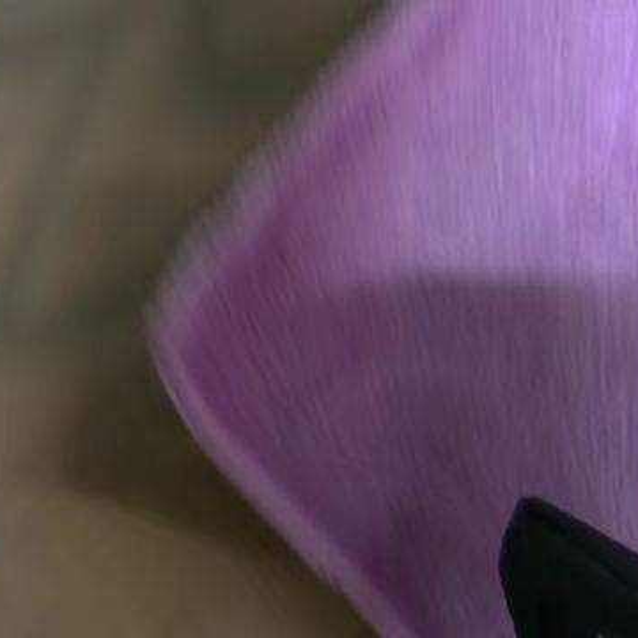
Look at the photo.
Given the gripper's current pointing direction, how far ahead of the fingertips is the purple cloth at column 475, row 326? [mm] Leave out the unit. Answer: 30
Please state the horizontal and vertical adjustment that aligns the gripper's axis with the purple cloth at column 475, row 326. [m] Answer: right by 0.048 and up by 0.021
